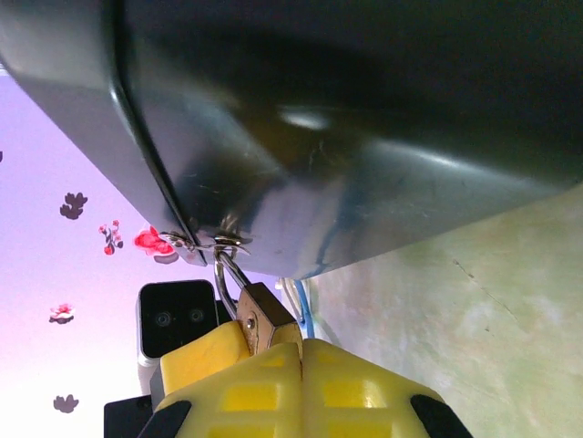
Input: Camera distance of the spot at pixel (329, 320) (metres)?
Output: 0.362 m
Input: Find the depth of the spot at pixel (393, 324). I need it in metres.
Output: 0.223 m
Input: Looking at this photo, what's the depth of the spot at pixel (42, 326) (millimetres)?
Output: 661 mm
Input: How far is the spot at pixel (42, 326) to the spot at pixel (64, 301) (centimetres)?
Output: 5.6 cm
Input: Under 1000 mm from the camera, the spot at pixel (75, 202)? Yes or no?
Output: yes
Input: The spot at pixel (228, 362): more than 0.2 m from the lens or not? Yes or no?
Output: no
